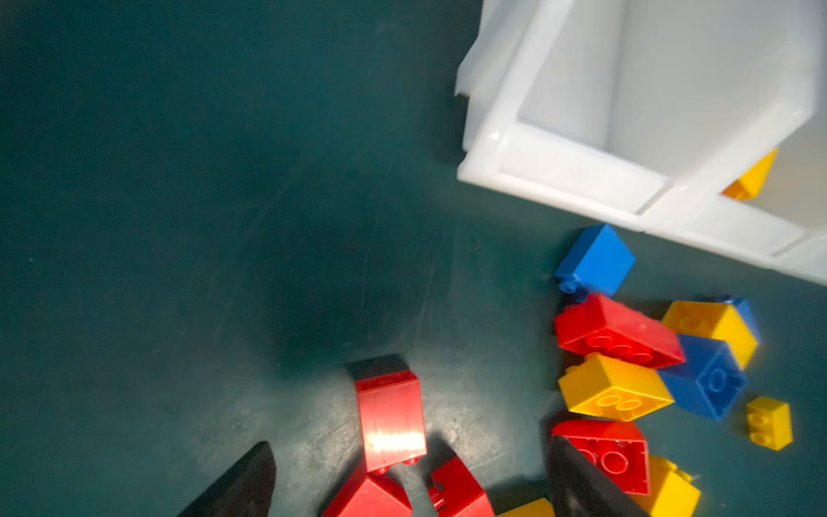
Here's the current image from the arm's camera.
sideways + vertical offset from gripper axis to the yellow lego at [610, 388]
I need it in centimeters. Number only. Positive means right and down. 10.9, 2.8
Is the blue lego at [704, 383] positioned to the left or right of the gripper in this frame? right
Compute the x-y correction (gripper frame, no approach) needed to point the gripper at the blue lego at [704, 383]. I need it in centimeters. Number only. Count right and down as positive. 17.3, 3.5
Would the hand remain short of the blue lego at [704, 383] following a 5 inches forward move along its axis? nope
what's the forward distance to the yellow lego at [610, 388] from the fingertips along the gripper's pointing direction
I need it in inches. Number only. 2.0
